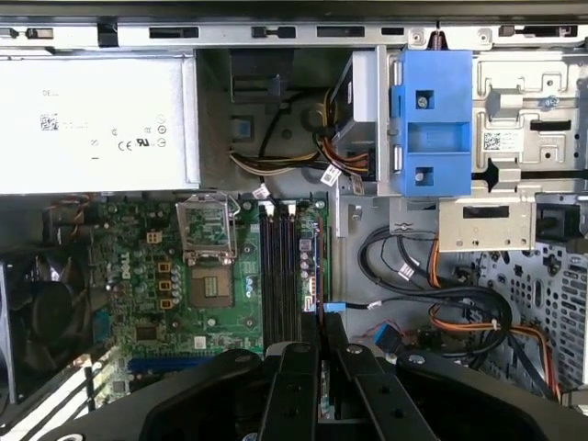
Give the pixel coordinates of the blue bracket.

431,120

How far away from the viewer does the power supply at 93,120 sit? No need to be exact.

0.21 m.

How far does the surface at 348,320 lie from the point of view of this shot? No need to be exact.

0.39 m.

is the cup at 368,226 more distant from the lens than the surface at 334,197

I don't see the cup anywhere in the frame.

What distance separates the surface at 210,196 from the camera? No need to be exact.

0.33 m.

